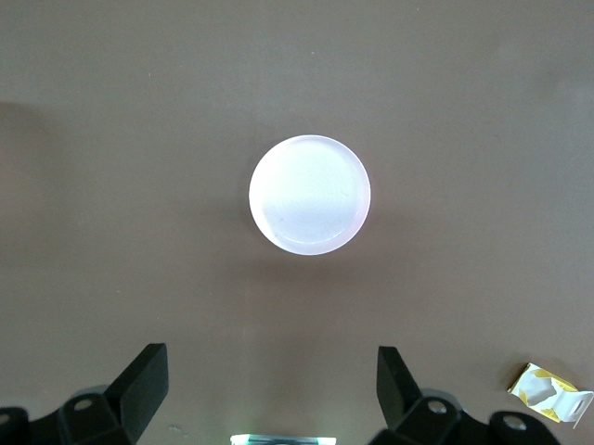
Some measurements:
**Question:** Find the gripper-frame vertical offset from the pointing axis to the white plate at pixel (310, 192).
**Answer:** 6.3 cm up relative to the gripper axis.

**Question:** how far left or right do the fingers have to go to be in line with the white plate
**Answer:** 3.2 cm to the right to line up with the white plate.

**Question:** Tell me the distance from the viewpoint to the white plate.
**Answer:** That's 56.2 cm.

